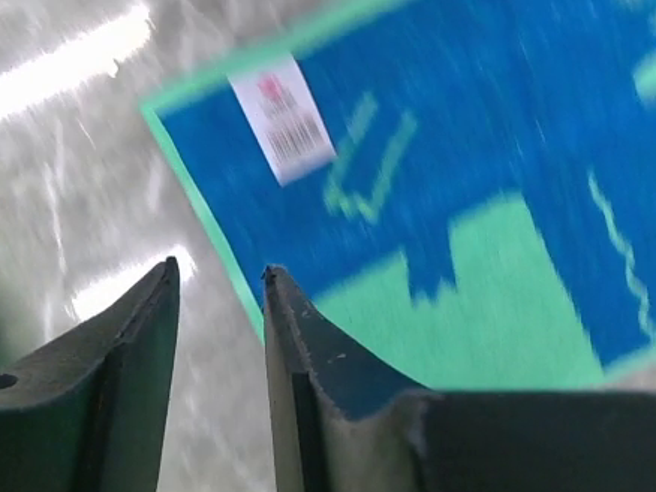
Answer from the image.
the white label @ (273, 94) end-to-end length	2.0 inches
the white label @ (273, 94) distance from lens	10.4 inches
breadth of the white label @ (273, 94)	1.2 inches
